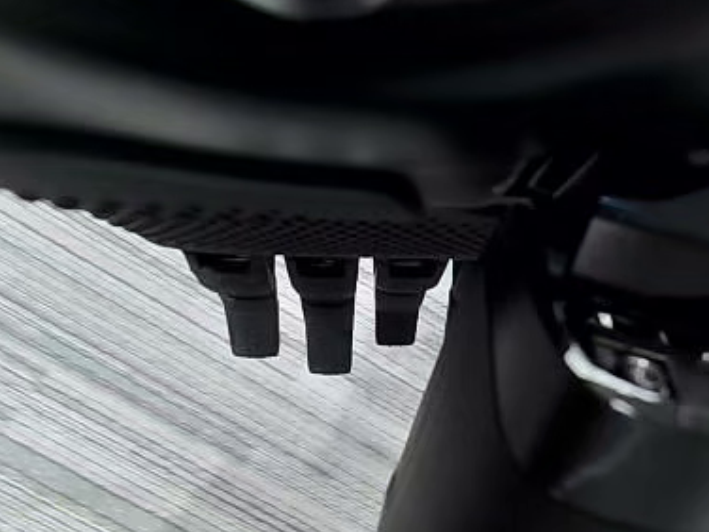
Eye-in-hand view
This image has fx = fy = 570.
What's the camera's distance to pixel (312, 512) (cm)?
57.6 centimeters.
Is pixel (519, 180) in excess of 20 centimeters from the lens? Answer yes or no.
No.
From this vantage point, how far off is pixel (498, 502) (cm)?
6.7 centimeters.
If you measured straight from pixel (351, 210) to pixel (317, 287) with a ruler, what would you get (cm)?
6.0 centimeters.
